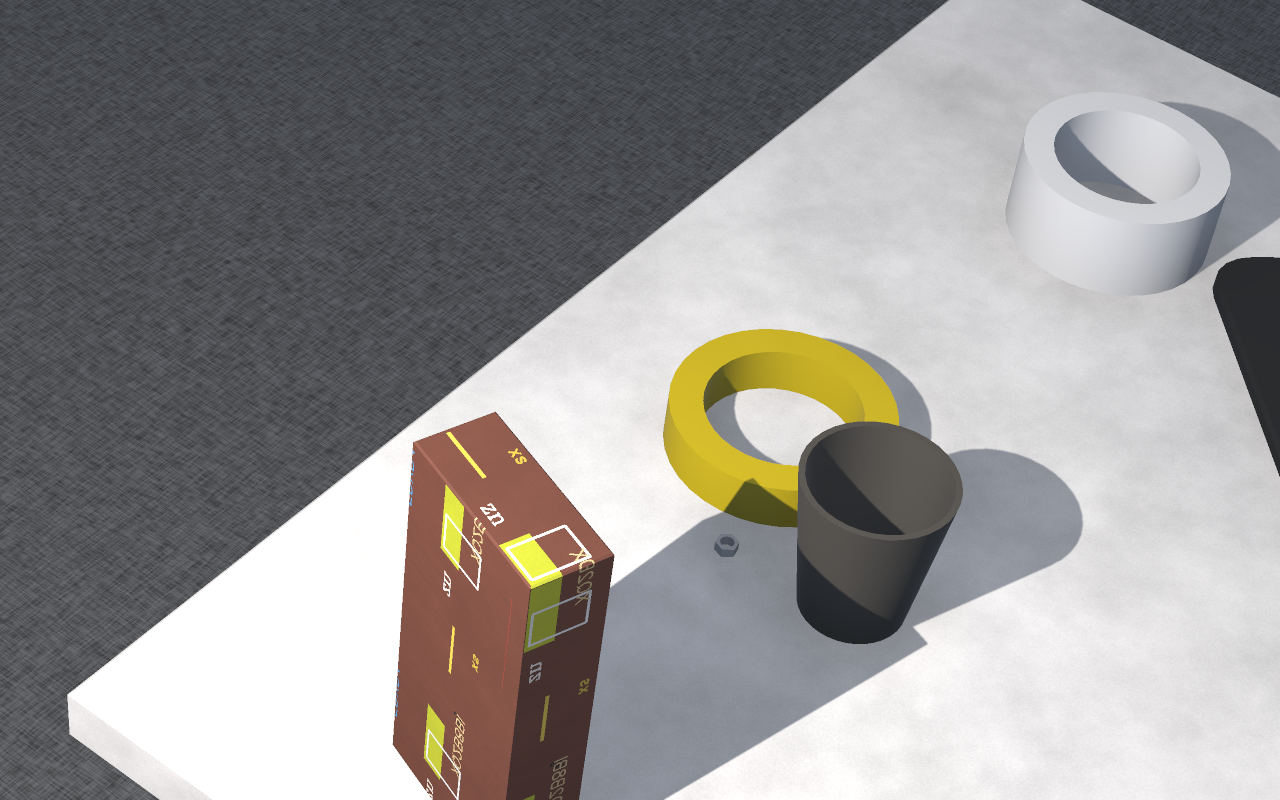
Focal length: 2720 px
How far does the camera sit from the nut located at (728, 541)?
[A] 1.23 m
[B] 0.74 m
A
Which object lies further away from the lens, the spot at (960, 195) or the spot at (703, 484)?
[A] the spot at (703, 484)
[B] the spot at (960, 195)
B
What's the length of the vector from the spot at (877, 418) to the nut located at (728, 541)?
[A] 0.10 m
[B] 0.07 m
A
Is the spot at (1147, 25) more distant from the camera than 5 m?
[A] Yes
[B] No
B
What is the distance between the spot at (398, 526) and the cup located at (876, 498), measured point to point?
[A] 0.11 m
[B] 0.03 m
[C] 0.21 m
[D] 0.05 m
C
